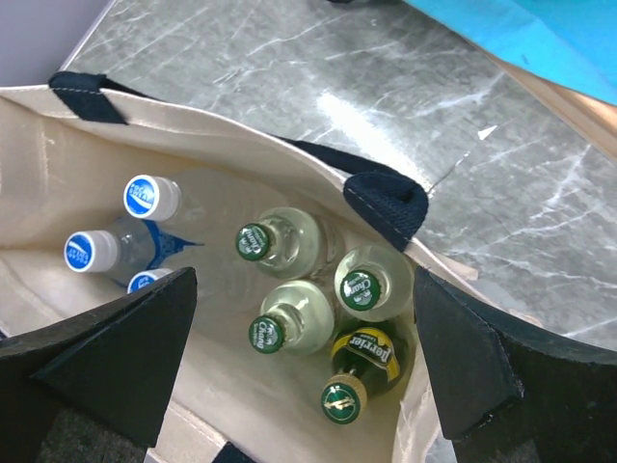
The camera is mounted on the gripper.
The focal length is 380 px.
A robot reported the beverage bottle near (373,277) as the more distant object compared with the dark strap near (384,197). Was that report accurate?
yes
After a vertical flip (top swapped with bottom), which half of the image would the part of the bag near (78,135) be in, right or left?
left
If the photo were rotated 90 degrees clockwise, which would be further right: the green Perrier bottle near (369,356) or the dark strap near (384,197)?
the dark strap
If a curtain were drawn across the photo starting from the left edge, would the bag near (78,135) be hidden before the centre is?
yes
